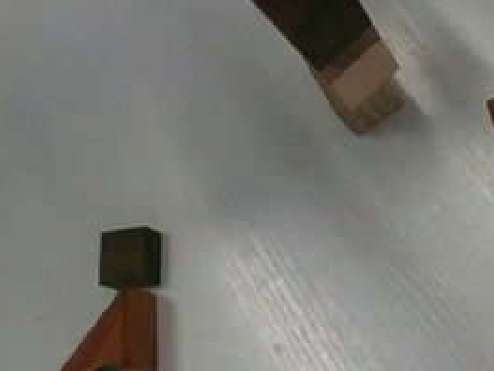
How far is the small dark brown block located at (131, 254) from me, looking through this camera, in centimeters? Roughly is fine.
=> Roughly 40 cm.
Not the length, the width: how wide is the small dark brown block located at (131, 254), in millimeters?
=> The small dark brown block located at (131, 254): about 32 mm.
